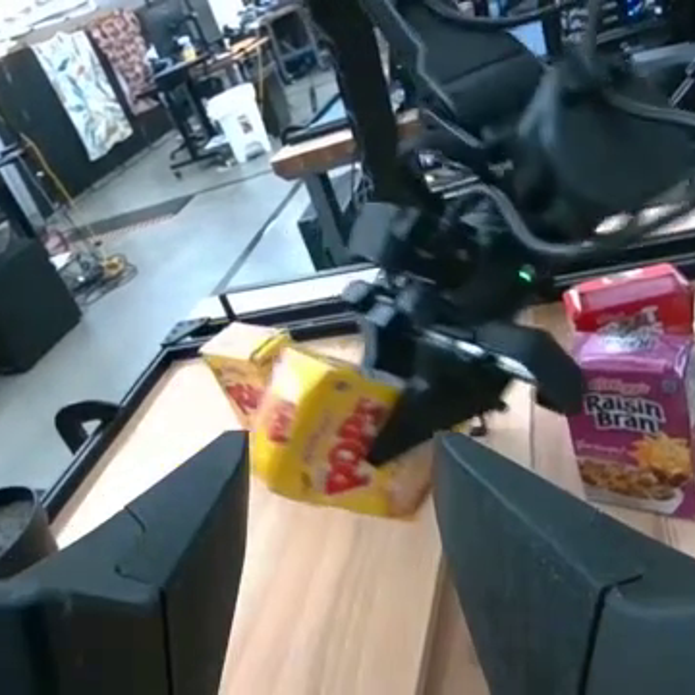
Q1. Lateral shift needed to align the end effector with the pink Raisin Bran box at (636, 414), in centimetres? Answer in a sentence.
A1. The lateral move that lines the hand up with the pink Raisin Bran box at (636, 414) is 20.7 centimetres to the right.

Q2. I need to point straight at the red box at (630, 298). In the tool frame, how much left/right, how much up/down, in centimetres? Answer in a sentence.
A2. Aligning the claw with the red box at (630, 298) in the tool frame takes 22.9 centimetres to the right and 5.8 centimetres down.

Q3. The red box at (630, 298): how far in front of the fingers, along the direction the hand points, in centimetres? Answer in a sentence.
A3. Projected onto the approach axis, the distance from the fingertips to the red box at (630, 298) comes to 33.3 centimetres.

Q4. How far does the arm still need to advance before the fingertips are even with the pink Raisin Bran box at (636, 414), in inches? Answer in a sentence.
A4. Along where the gripper points, the separation between its tips and the pink Raisin Bran box at (636, 414) is 10.3 inches.

